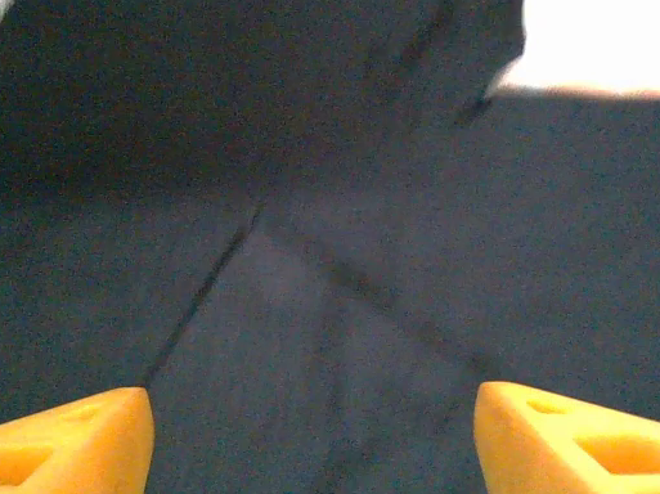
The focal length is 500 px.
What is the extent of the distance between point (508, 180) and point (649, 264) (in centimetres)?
8.6

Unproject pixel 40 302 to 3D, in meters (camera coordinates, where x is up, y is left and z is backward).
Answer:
(-0.022, 0.112, -0.188)

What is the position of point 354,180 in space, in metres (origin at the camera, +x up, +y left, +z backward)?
(0.029, -0.011, -0.222)

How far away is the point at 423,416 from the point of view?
22.3 centimetres

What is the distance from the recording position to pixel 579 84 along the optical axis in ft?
0.83

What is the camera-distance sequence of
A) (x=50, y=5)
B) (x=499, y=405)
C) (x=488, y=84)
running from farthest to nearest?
(x=488, y=84) → (x=50, y=5) → (x=499, y=405)

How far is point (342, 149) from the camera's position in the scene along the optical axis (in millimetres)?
222

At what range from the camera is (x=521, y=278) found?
239 millimetres

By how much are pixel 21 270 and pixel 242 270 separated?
8.5 centimetres

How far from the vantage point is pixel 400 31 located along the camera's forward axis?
9.12 inches

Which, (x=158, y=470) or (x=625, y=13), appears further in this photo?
(x=625, y=13)

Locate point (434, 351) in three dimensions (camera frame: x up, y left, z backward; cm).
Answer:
(-4.6, -4.6, -22.6)

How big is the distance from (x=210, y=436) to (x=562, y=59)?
0.24 m

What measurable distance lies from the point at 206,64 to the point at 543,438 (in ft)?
0.63

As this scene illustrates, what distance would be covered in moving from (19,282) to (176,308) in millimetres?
60

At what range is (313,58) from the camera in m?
0.22

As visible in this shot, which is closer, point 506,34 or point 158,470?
point 158,470

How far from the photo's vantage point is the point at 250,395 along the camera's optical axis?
8.10 inches

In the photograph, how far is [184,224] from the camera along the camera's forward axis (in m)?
0.20

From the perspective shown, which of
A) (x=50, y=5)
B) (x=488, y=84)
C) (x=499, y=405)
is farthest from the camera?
(x=488, y=84)

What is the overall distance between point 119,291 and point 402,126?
142 mm

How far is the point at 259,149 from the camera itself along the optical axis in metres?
0.21

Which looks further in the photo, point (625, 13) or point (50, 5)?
point (625, 13)
